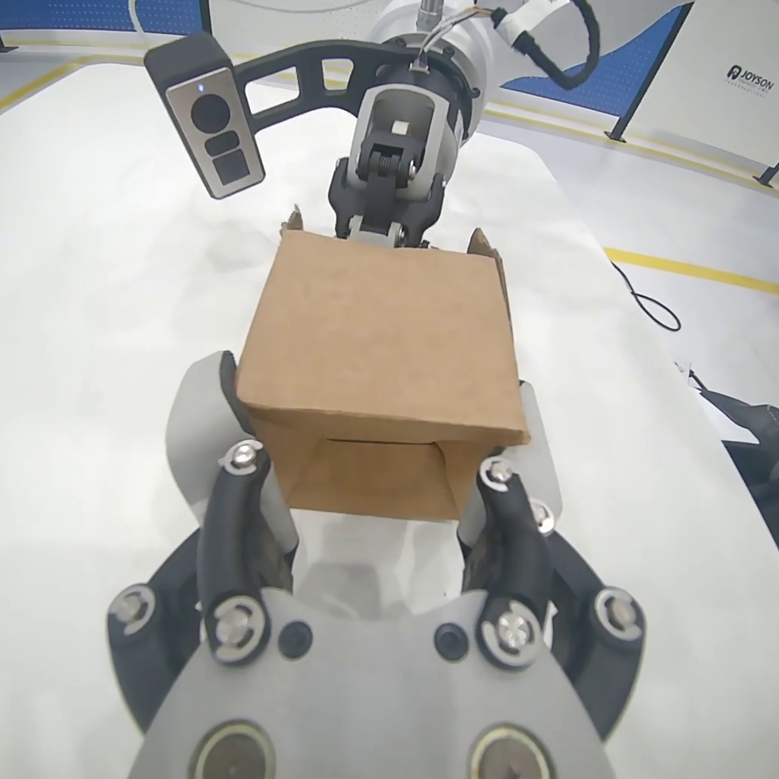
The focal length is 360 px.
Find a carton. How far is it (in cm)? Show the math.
Pixel: (375, 345)
Opposite edges: (237, 372), (518, 377)
Size in pixels = √((518 - 237)² + (377 - 372)²) = 281 px
Actual size ≈ 7.6 cm
Distance = focal length · actual size / size in pixels = 360 · 7.6 / 281 = 9.7 cm
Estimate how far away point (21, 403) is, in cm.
15.5
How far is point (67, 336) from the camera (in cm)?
18.0
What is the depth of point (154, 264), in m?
0.223
